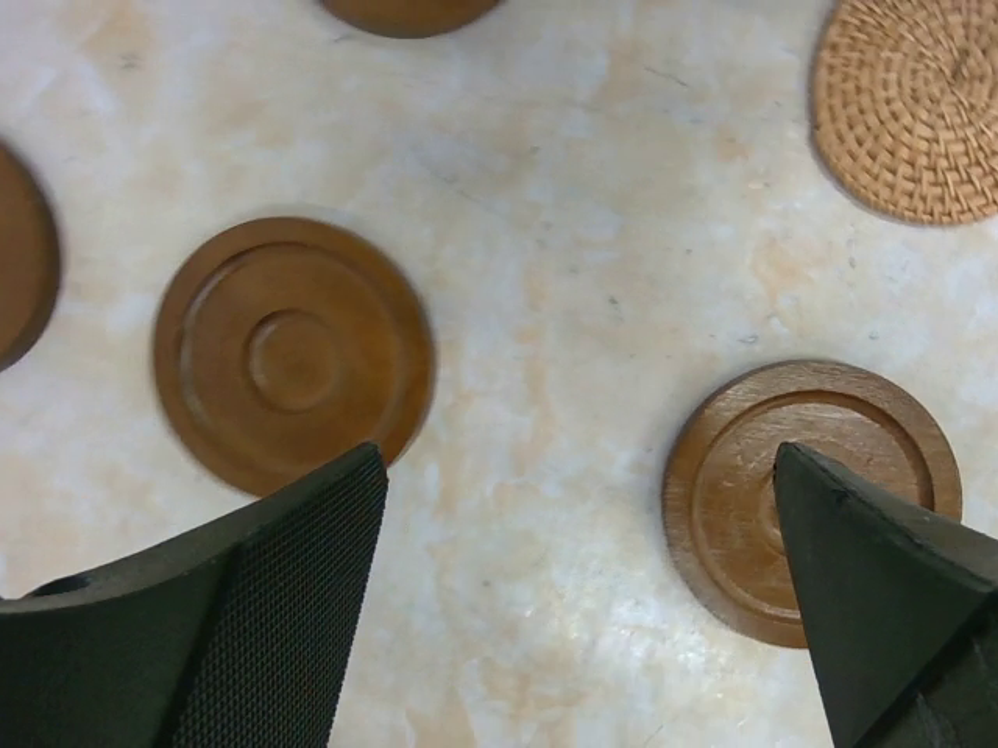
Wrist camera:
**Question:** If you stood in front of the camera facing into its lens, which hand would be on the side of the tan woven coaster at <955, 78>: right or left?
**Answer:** Left

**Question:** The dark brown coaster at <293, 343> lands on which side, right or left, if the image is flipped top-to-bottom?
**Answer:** Left

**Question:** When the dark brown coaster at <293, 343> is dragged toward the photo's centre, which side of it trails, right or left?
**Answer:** Left

